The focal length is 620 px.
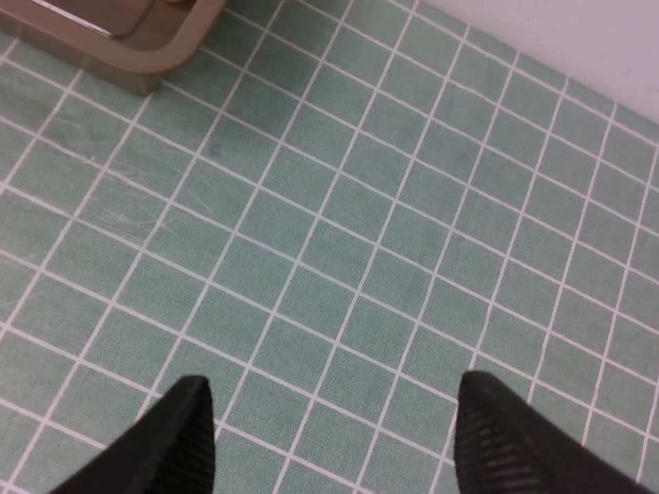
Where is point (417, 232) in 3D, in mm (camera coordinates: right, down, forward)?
(64, -10, 459)

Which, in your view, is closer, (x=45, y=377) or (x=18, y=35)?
(x=45, y=377)

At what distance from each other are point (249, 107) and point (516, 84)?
22.5 cm

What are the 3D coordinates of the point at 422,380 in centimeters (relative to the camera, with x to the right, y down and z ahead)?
(6.4, 9.2, 42.7)

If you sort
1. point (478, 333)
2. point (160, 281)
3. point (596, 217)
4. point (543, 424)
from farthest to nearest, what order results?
point (596, 217) > point (478, 333) > point (160, 281) > point (543, 424)

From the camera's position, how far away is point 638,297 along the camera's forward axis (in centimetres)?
49.0

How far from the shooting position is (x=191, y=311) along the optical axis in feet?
1.319

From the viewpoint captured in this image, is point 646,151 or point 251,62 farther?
point 646,151

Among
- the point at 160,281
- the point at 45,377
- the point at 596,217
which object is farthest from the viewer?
the point at 596,217

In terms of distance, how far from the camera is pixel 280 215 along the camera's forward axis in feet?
1.431

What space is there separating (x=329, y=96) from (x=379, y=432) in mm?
247

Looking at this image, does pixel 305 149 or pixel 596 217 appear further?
pixel 596 217

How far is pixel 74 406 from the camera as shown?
37.0cm

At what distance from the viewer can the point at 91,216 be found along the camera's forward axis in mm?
404

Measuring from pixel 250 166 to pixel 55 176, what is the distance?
128 millimetres

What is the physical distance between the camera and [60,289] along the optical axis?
1.267 ft

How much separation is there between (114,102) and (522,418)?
1.311 feet

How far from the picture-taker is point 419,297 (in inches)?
17.50

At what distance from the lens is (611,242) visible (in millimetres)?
499

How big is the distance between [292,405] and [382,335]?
7.8 centimetres

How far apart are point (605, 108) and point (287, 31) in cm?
27.6

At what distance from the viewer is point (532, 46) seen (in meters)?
0.524

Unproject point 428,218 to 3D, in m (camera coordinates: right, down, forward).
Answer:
(0.074, -0.021, 0.465)
